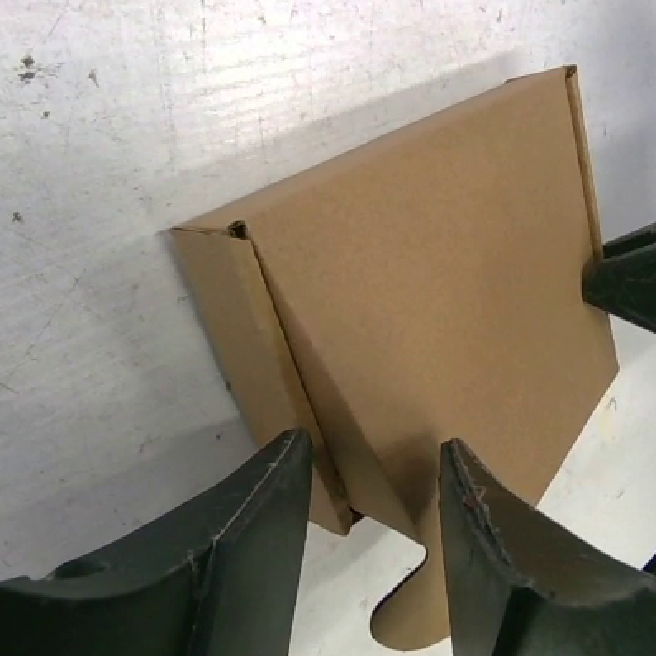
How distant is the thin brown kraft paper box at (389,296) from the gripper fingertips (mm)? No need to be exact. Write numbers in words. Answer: thirty-five millimetres
